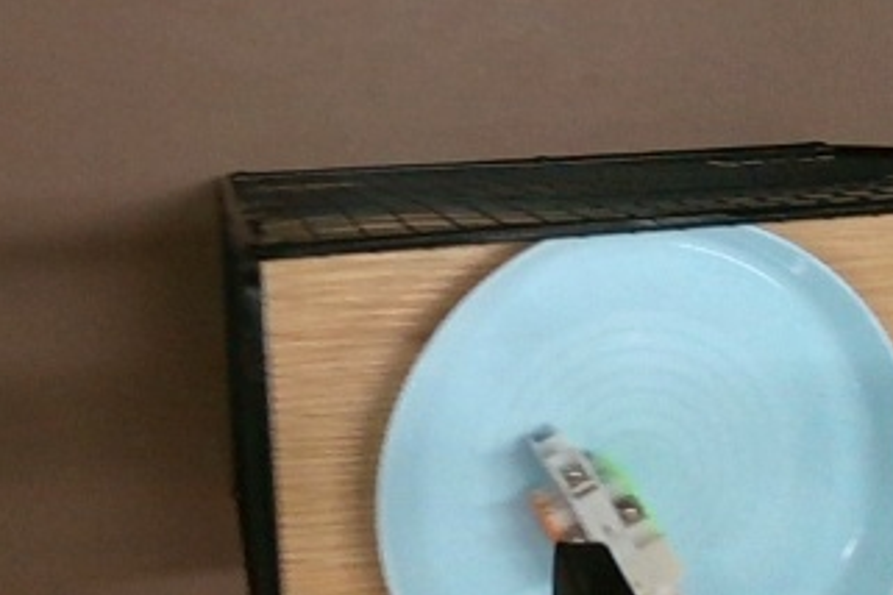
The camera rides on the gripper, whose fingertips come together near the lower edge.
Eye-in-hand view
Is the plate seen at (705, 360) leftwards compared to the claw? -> no
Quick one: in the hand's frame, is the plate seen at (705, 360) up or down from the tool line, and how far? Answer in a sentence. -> For the arm to point straight at the plate seen at (705, 360), its up/down shift in the gripper's frame is 2.0 cm down.
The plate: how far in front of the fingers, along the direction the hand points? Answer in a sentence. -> Moving straight along its axis, the tool tip reaches the level of the plate after 19.5 cm.
